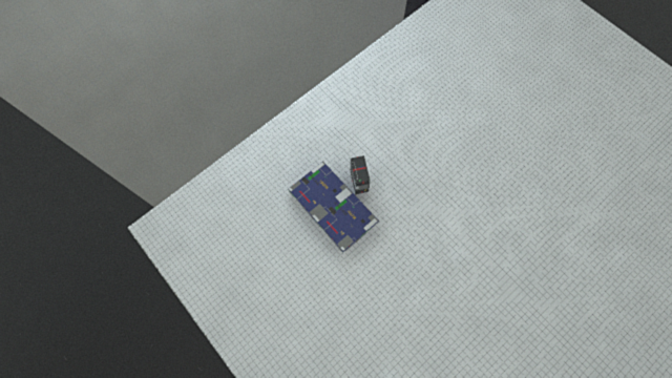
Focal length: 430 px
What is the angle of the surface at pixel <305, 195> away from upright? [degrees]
89
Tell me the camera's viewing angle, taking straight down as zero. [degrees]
20
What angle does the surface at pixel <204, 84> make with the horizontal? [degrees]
90
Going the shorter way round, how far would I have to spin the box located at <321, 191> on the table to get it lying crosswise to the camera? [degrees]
49
